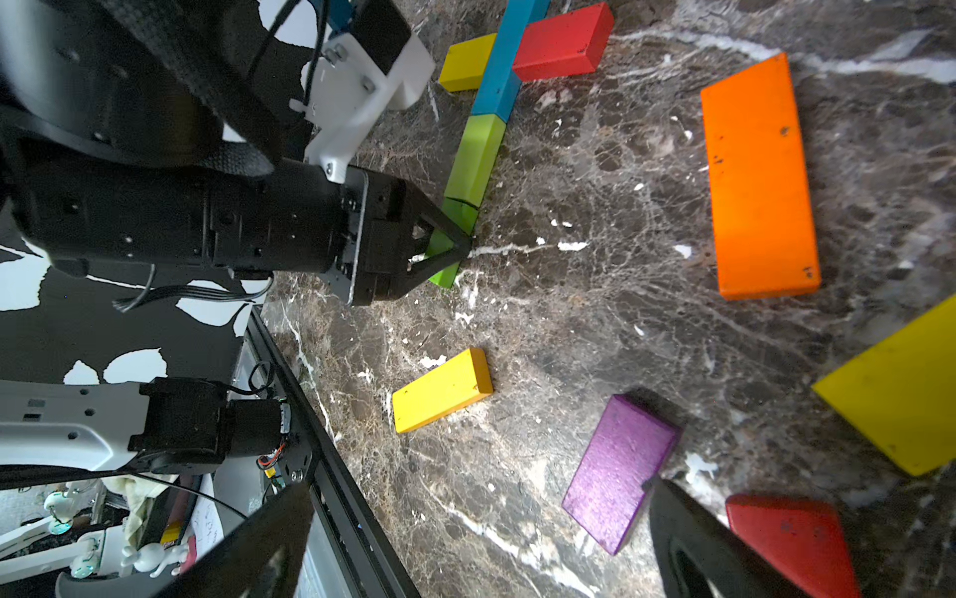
[request] Exercise: find the lateral displacement from the fingertips to the purple block seen at (618, 471). Reply in plain English.
[reply] Roughly 6.3 cm to the right for the purple block seen at (618, 471).
[request] How far does the arm still need to advance before the fingertips are even with the purple block seen at (618, 471)? Tell me briefly.
[reply] 4.0 cm ahead.
[request] What horizontal-and-vertical displacement aligns the gripper with the yellow block seen at (468, 63)? Reply in plain English.
[reply] Needs 0.7 cm to the left and 13.2 cm up to point at the yellow block seen at (468, 63).
[request] how much the gripper must go left-right, up-down and front-back for touching the red block seen at (562, 41)? Answer in a sentence.
[reply] You'd move 5.3 cm to the right, 13.3 cm up and 19.3 cm forward.
[request] Project the fingertip-to-yellow block seen at (468, 63) vector onto the approach axis: how long is it? Tell me briefly.
[reply] The yellow block seen at (468, 63): 26.4 cm.
